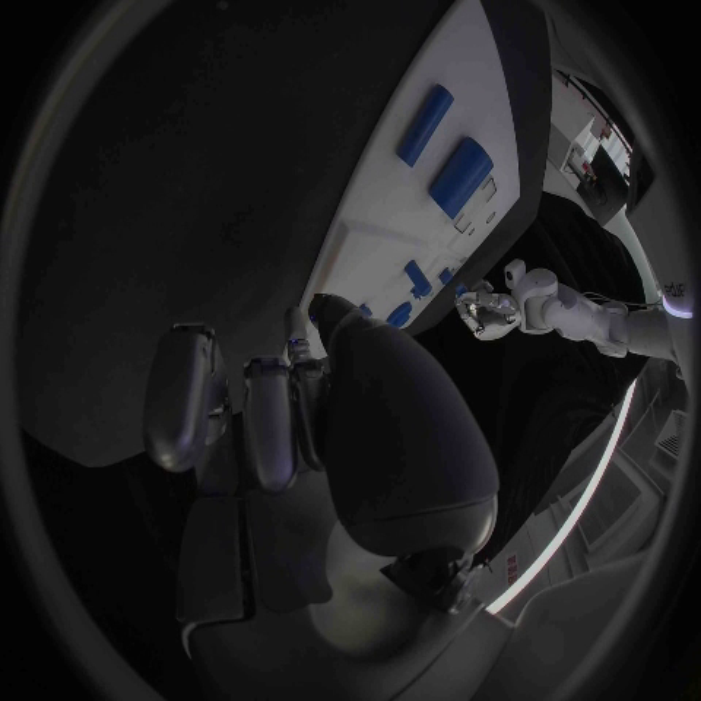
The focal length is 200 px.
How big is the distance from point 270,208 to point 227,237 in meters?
0.028

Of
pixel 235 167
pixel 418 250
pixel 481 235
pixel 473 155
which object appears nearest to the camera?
pixel 235 167

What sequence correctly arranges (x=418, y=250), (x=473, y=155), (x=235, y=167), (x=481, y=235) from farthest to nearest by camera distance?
(x=481, y=235), (x=418, y=250), (x=473, y=155), (x=235, y=167)

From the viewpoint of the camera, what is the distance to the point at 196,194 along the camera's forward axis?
0.217ft

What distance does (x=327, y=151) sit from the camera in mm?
88

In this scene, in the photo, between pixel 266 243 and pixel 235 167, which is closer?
pixel 235 167

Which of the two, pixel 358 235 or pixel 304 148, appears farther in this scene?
pixel 358 235

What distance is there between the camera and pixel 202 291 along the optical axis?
0.107m

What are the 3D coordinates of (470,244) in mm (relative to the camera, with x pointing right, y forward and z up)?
(230, 300, 154)

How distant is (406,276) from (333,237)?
14.7 centimetres

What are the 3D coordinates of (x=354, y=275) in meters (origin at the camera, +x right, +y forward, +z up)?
(0.008, 0.173, 0.053)

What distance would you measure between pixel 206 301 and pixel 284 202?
0.245 feet

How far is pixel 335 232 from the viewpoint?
0.435 feet

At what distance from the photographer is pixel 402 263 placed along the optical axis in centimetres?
21.1

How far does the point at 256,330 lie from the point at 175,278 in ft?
0.292

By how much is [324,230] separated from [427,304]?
384 mm

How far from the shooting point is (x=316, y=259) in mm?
152

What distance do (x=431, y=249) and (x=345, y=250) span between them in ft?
0.506

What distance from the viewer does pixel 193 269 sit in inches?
3.64

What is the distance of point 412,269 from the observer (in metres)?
0.213

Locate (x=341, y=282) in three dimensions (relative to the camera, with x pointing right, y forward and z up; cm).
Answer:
(-0.4, 17.0, 4.7)

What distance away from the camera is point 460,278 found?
45.4 cm
